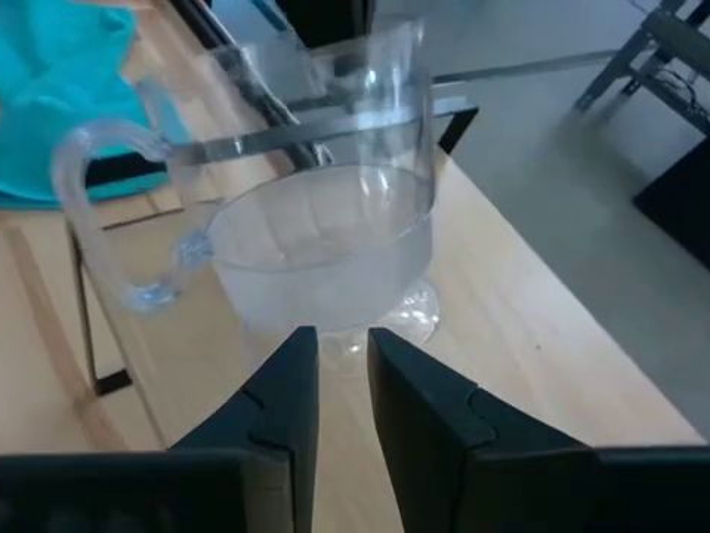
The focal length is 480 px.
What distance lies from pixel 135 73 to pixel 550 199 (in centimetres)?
205.9

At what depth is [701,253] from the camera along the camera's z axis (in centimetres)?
228.0

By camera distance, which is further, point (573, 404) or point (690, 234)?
point (690, 234)

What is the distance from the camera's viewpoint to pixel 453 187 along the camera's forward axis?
26.3cm

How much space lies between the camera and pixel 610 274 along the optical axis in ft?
6.64

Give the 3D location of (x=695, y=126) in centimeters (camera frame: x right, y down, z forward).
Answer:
(182.5, -75.3, 276.7)

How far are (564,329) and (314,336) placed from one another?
0.17 m

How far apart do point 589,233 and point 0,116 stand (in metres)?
2.20

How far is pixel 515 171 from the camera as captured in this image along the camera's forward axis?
7.330ft

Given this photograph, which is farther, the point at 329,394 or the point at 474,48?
the point at 474,48

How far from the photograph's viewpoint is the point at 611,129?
9.165ft

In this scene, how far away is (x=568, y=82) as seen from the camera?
2971mm

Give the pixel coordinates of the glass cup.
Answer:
(326, 236)

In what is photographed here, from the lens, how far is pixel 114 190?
35.3 cm

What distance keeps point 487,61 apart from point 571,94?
0.54 m

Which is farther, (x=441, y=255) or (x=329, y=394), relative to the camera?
(x=441, y=255)

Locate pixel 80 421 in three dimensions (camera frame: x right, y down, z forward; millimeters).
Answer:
(-157, 89, 261)

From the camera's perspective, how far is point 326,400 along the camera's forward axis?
0.546 feet
